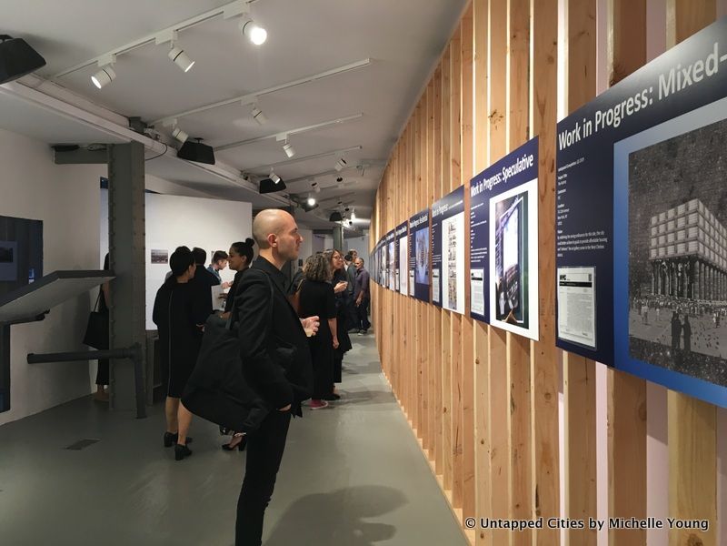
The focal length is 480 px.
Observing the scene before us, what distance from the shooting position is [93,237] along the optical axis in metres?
6.30

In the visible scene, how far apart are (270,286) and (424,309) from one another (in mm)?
2030

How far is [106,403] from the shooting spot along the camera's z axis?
5.81 meters

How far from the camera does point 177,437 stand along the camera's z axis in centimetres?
423

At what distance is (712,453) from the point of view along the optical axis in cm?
102

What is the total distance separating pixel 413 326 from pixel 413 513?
1.88m

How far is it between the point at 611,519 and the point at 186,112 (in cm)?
519

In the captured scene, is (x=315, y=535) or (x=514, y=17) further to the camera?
(x=315, y=535)

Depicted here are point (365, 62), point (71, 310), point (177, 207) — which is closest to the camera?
point (365, 62)

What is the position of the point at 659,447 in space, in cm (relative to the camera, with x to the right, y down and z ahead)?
(85, 50, 138)

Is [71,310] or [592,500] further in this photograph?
[71,310]

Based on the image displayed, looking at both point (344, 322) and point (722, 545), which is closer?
point (722, 545)

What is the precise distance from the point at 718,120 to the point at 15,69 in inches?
159

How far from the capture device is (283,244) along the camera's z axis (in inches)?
99.5

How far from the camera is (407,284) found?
471cm

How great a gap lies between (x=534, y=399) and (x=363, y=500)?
188 centimetres

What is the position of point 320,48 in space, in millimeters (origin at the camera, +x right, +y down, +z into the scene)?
(-334, -1735, 3721)

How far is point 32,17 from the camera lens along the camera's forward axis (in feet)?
10.6

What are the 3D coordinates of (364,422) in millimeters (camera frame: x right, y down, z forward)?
(14, 1555, 4996)

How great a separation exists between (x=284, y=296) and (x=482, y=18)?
1796 mm

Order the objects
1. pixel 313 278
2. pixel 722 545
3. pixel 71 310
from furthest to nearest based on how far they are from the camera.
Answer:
1. pixel 71 310
2. pixel 313 278
3. pixel 722 545

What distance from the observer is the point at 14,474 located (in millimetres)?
3732

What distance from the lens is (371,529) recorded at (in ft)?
9.52
